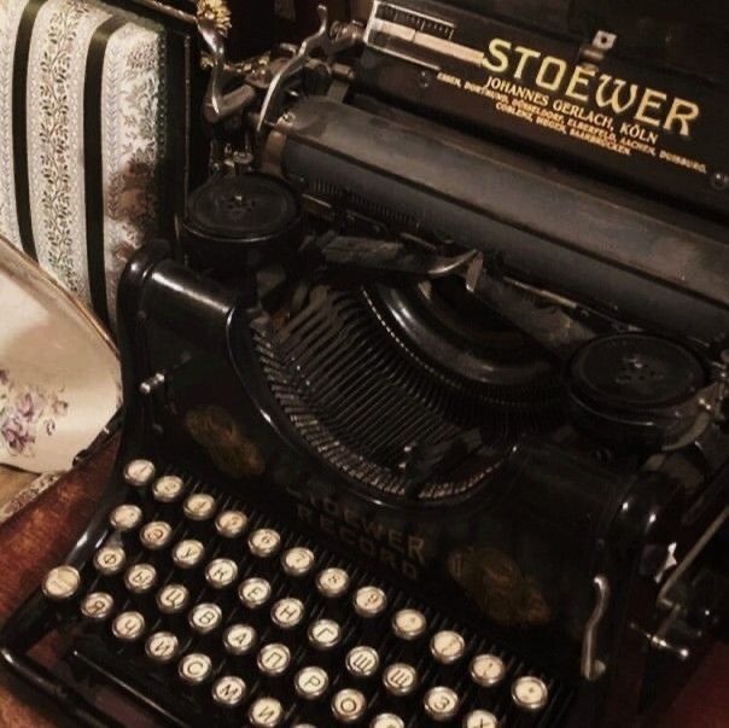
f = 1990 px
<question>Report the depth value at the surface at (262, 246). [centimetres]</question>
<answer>Close to 88.9 centimetres.</answer>
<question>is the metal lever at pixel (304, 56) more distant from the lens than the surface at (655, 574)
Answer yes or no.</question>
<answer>Yes</answer>
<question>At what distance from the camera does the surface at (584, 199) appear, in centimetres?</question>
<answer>Somewhere near 89.8 centimetres.</answer>
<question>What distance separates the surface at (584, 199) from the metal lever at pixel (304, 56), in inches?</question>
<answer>Estimated: 6.2 inches.</answer>
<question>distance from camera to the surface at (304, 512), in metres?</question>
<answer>Close to 0.901 metres.</answer>
